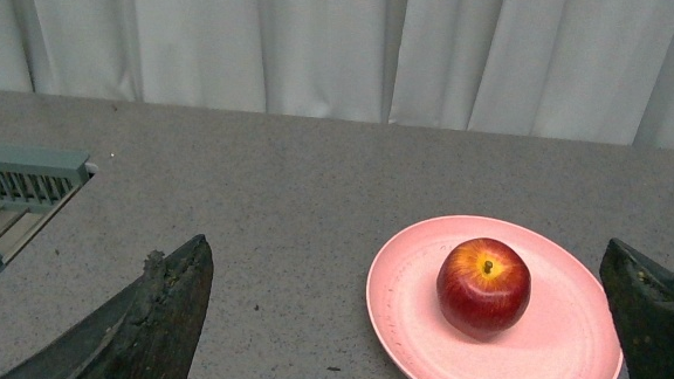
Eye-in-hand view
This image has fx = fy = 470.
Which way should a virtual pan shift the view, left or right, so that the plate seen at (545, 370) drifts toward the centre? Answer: right
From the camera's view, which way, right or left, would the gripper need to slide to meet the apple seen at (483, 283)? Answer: right
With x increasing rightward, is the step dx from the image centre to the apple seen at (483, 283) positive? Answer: yes
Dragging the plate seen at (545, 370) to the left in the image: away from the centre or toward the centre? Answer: toward the centre
